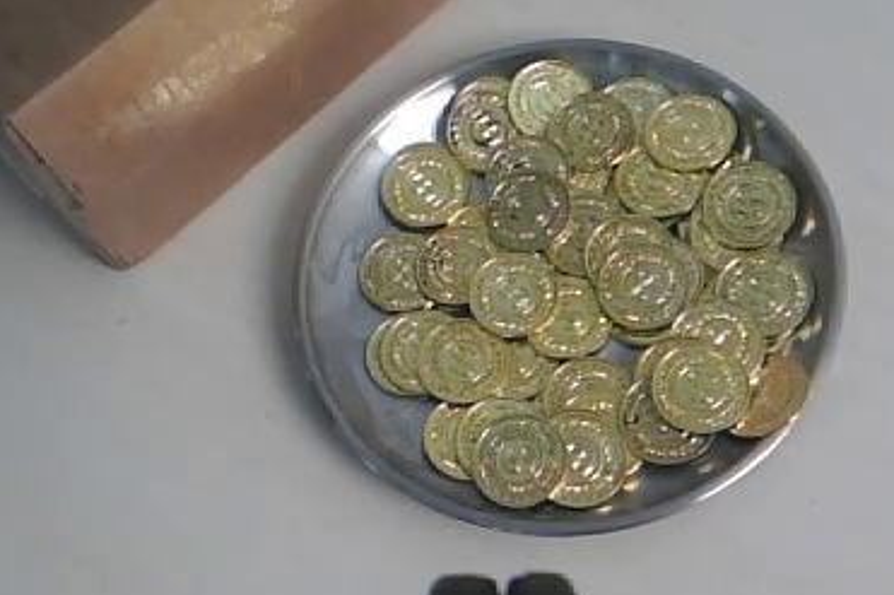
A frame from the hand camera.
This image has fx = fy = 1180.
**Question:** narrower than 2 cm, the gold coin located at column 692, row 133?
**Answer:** No

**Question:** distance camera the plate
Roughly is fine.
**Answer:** 43 cm

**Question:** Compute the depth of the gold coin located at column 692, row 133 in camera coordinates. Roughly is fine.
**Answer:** 46 cm

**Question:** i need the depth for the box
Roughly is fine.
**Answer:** 40 cm

